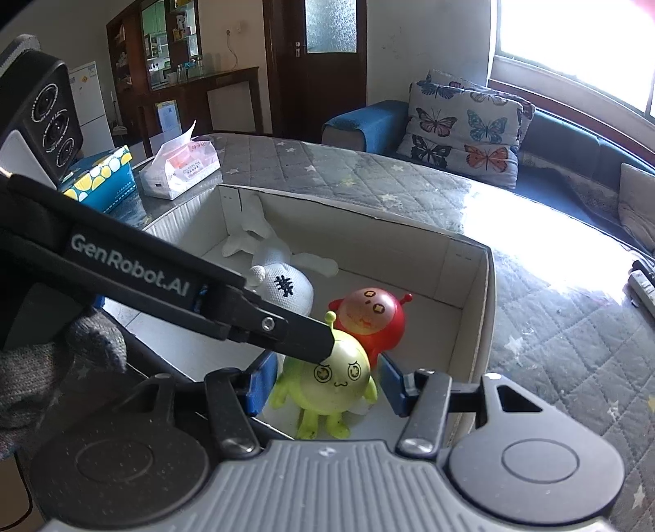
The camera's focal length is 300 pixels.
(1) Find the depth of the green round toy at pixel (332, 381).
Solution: Around 14.4 centimeters.
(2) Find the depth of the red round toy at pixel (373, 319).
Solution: Around 18.9 centimeters.
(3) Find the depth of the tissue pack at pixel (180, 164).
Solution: Around 42.1 centimeters.
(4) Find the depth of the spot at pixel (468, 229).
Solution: Around 34.7 centimeters.
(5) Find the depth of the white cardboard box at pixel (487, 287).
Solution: Around 18.0 centimeters.
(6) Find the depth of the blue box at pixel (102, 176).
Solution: Around 38.2 centimeters.
